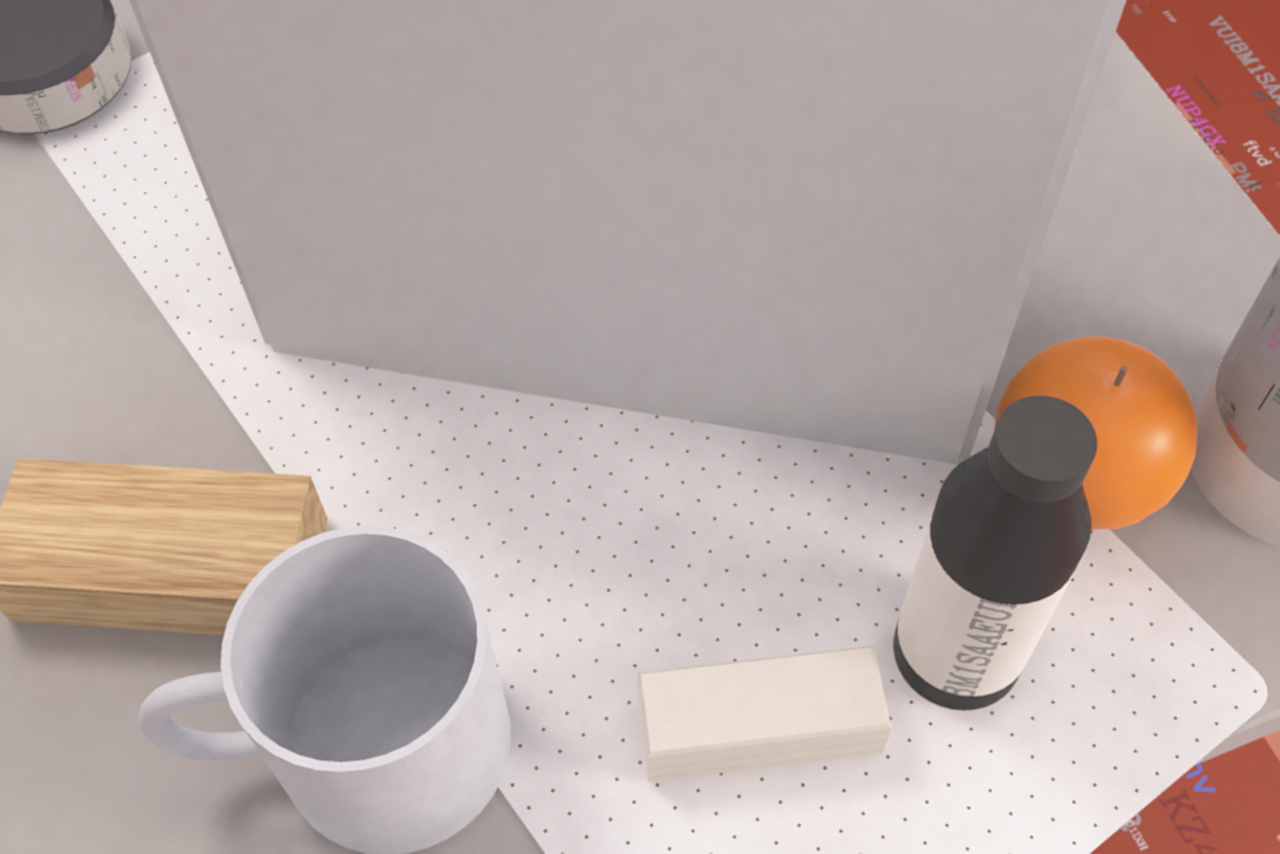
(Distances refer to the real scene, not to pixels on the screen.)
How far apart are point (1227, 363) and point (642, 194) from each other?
0.244 meters

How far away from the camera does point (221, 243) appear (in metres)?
0.687

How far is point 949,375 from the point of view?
0.567m

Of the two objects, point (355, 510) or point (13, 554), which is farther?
point (355, 510)

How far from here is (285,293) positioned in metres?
0.612

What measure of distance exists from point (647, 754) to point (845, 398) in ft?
0.543

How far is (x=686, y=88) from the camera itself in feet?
1.532

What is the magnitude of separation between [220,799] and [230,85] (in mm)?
258

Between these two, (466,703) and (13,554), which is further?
(13,554)

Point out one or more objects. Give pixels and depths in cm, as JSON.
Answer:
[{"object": "mug", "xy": [357, 690], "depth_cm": 56.5}]

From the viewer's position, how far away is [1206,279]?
0.669m

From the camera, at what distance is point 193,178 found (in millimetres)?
708

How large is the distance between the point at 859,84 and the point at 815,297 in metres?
0.108

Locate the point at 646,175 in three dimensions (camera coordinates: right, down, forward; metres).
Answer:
(0.002, -0.086, 0.505)

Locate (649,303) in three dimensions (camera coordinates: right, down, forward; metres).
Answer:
(0.004, -0.047, 0.567)

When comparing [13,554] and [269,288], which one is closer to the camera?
[13,554]

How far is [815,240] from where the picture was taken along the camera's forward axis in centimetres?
51.6

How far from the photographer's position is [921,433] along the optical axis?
1.983 feet
